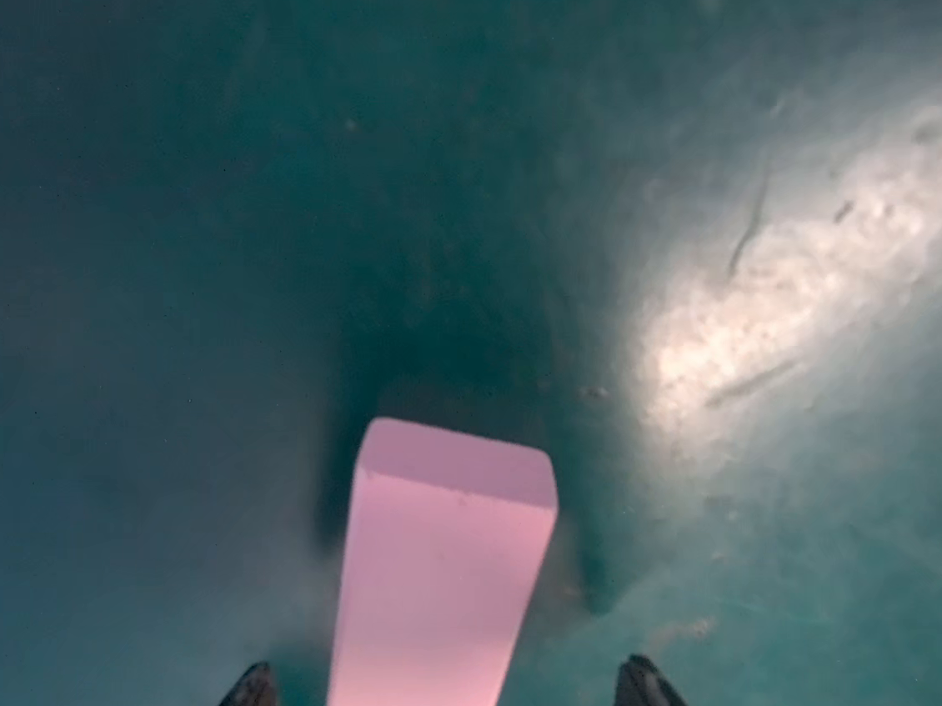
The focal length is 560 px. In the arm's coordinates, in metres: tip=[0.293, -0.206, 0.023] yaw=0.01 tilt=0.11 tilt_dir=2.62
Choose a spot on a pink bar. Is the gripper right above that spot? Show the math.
Pink bar: at (453, 498)
Where the gripper would land: (444, 677)
Offset right in the image ≈ 0.001 m
Offset up in the image ≈ 0.035 m
Image right, in the arm's axes = (cos(yaw), sin(yaw)) = (cos(0.01), sin(0.01)) = (1.000, 0.010)
Image up, in the arm's axes = (-sin(yaw), cos(yaw)) = (-0.010, 1.000)
Move = offset right × image right + offset up × image up = 0.001 × (1.000, 0.010) + 0.035 × (-0.010, 1.000) = (0.001, 0.035) m
Goal = tip + move = (0.293, -0.206) + (0.001, 0.035) = (0.294, -0.171) m
Distance to move = √(0.001² + 0.035²) = 0.035 m
Lined up (within 0.02 m)? 0.035 ≥ 0.02, so no
